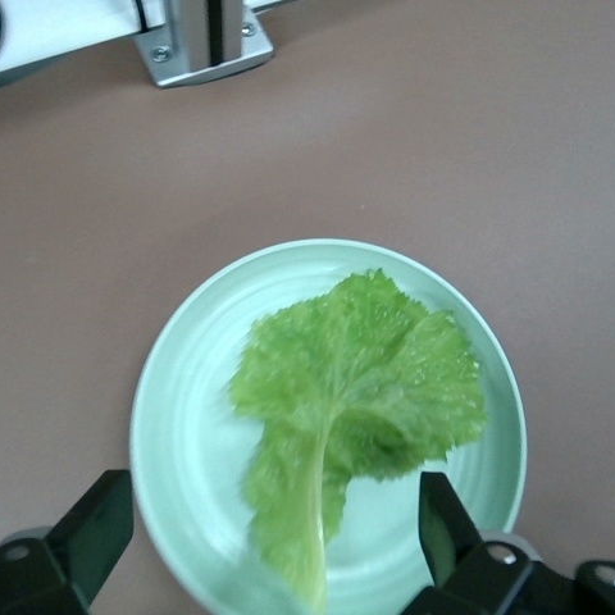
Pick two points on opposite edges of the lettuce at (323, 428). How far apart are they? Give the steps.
True size: about 14.0 cm
Edges: (253, 508), (428, 310)
Size in the image = sqrt((428 - 253)^2 + (508 - 310)^2) = 264 px
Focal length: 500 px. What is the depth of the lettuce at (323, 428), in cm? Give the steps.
Depth = focal length * true size / size in the image = 500 * 14.0 / 264 = 26.5 cm
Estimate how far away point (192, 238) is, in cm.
28.9
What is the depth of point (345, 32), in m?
0.35
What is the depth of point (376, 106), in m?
0.33
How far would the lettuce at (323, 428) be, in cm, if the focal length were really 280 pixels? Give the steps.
Depth = focal length * true size / size in the image = 280 * 14.0 / 264 = 14.8 cm
